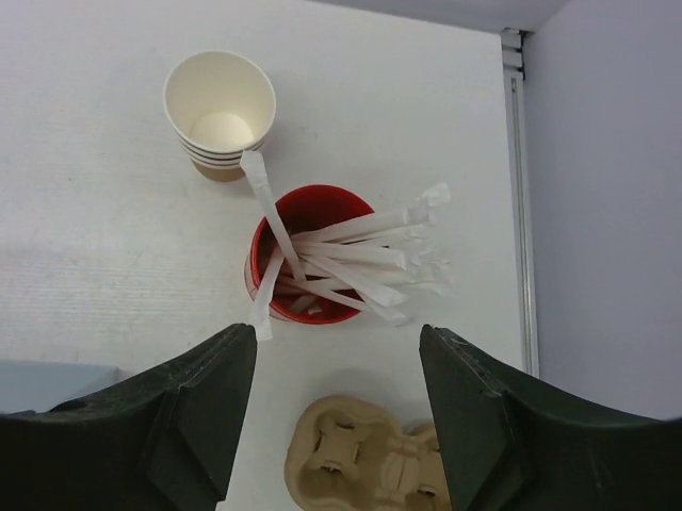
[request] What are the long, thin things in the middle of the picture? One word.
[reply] Straws
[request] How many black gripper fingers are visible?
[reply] Two fingers
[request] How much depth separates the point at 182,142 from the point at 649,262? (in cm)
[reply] 8.0 centimetres
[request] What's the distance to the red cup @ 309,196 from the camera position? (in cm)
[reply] 33.5 centimetres
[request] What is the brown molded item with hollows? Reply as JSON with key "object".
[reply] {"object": "cup carrier"}
